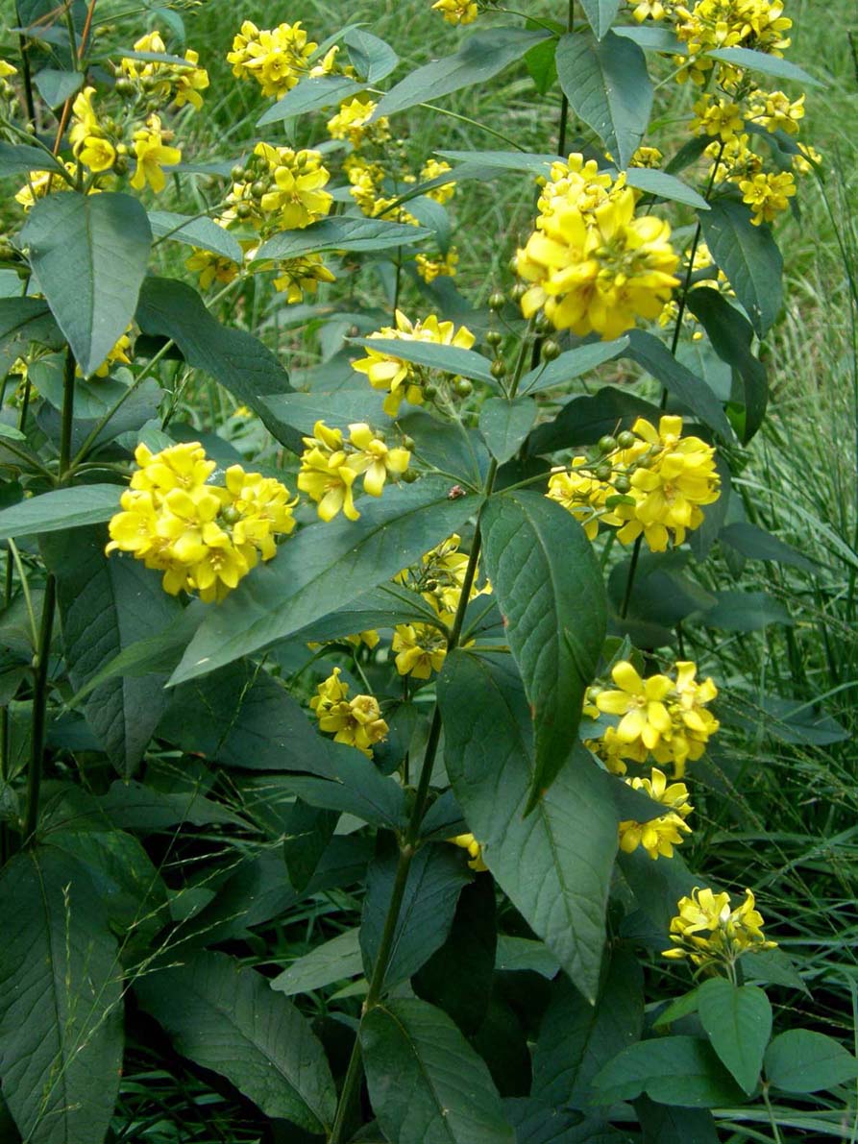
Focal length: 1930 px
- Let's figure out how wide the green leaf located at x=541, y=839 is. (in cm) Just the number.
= 4.1
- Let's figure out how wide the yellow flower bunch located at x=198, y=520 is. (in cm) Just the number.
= 4.8
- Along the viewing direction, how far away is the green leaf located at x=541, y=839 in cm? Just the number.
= 54.3
